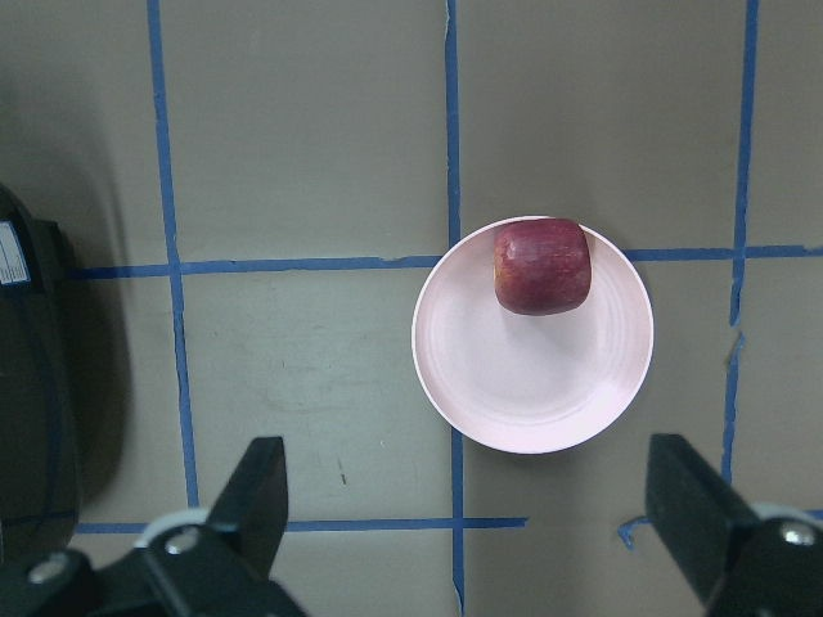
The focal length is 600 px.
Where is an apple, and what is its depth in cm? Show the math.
Pixel: (542, 253)
Edges: (494, 267), (590, 267)
Apparent span = 590 − 494 = 96 px
Real span ≈ 6.9 cm
Depth = focal length × real span ÷ apparent span = 600 × 6.9 ÷ 96 = 43.1 cm
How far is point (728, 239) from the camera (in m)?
0.51
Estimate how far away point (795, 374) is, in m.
0.52
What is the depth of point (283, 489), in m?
0.14
